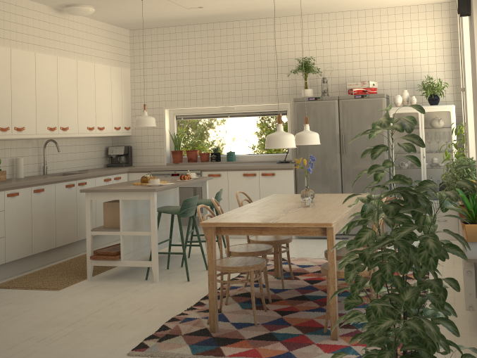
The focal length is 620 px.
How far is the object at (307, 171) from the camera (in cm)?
511.3
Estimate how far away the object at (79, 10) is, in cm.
735.9
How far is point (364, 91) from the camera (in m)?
7.802
